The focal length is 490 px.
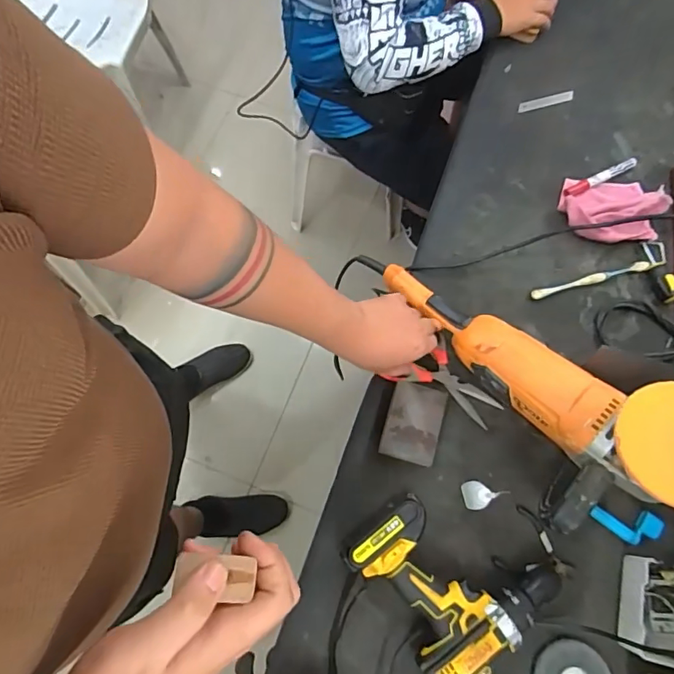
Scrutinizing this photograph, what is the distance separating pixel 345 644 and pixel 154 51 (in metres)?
1.816

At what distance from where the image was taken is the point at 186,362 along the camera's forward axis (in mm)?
1418

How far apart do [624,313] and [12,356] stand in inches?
30.03

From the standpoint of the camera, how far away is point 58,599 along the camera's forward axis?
0.264 meters

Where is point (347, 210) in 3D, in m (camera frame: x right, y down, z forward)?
(0.033, -0.416, 1.618)

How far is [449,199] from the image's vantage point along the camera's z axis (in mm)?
793

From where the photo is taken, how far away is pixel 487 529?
63.4 centimetres

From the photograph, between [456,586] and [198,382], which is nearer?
[456,586]

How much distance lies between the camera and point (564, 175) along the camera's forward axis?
0.794 m

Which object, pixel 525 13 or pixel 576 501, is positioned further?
pixel 525 13

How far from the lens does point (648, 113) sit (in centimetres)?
83.7

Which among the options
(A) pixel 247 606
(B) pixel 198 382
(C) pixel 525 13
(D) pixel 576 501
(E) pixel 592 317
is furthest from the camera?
(B) pixel 198 382

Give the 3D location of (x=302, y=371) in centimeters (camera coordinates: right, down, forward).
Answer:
(-10.2, 10.4, 146.5)

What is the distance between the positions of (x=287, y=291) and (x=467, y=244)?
0.381 m

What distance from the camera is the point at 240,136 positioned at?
1.842 m

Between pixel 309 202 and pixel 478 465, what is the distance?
3.994 feet

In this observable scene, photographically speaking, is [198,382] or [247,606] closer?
[247,606]

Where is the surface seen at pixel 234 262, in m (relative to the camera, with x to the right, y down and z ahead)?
(-0.088, -0.064, 0.420)

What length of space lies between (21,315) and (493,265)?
2.157ft

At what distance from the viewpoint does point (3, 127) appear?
186 millimetres

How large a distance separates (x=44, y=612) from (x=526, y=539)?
55.8 centimetres

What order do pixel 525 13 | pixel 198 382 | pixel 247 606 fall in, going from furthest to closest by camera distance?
pixel 198 382
pixel 525 13
pixel 247 606

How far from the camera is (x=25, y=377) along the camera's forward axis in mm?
203
